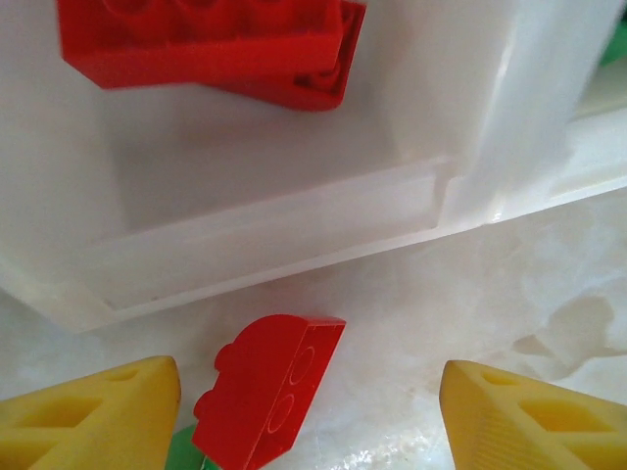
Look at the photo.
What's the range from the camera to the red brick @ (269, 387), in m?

0.104 m.

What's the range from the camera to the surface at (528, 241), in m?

0.142 m.

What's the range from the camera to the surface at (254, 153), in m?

0.135 m.

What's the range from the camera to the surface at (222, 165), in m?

0.135 m.

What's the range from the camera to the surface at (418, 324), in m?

0.140 m.

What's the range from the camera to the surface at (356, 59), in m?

0.133 m.

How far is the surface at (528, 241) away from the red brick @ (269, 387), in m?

0.107 m.

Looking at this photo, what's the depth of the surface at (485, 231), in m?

0.141 m.

